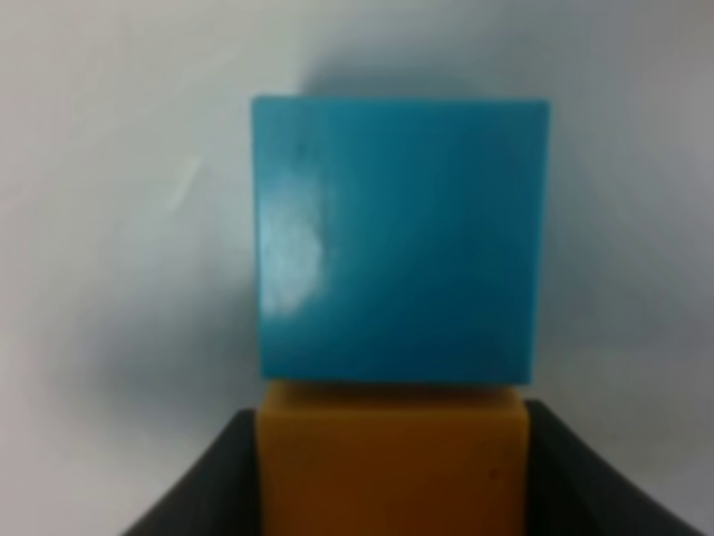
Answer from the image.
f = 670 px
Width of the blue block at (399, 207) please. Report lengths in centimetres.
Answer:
4.1 cm
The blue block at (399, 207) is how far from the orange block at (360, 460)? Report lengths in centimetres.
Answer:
3.9 cm
